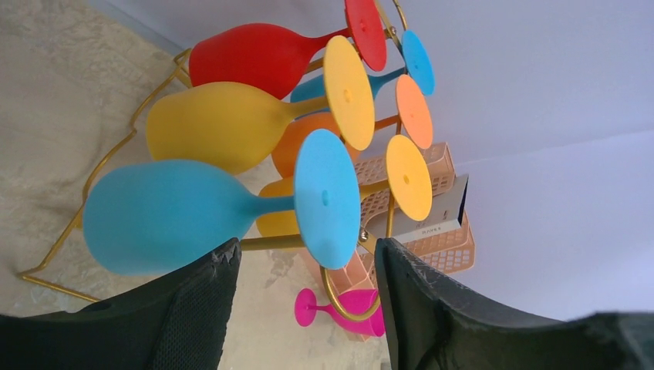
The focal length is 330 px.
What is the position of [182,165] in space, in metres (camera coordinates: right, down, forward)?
(-0.097, -0.015, 0.214)

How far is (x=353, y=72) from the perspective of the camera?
23.1cm

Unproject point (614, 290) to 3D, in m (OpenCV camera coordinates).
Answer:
(0.686, 0.248, 0.796)

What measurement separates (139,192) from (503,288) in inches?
38.40

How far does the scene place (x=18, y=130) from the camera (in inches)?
13.09

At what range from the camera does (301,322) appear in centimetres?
66.1

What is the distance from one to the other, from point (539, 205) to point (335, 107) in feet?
3.044

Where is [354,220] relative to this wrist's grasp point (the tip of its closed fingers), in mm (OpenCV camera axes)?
(21, -6, 49)

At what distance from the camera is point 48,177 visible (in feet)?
1.137

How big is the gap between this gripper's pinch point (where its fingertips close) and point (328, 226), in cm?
2.8

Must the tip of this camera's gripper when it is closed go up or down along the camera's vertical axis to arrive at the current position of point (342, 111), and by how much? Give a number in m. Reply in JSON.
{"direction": "up", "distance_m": 0.074}

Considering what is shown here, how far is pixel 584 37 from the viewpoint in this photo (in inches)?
20.56

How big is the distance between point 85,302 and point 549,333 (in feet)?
1.469

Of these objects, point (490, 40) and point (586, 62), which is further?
point (586, 62)

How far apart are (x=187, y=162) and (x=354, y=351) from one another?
0.748 m

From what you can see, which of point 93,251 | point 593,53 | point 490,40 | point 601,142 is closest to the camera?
point 93,251

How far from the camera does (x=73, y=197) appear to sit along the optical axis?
14.32 inches

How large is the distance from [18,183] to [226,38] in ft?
0.836

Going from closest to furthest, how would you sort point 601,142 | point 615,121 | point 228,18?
point 228,18
point 615,121
point 601,142

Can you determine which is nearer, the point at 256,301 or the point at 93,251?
the point at 93,251

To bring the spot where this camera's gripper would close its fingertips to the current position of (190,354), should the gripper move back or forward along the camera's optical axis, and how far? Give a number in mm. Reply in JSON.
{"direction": "back", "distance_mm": 56}

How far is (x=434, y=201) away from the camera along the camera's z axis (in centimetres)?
72.4

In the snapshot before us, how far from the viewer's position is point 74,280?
35.4 centimetres

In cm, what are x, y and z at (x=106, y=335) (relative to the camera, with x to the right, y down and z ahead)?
(-4.0, 2.6, 5.8)

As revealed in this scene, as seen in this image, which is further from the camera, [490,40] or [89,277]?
[490,40]

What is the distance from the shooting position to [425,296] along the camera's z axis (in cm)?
8.8

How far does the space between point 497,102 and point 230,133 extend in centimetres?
64.3
